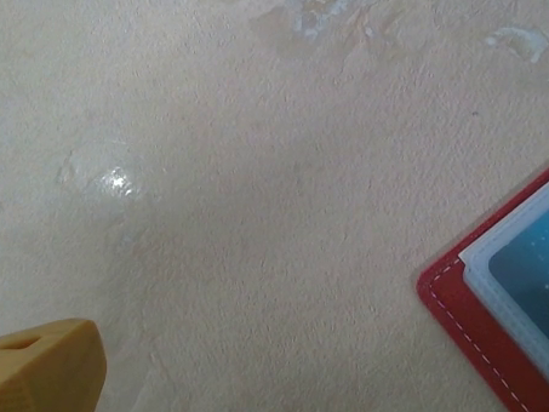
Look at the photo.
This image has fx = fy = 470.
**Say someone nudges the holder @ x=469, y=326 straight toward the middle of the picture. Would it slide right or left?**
left

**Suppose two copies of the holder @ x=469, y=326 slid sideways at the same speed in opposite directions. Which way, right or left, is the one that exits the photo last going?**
left

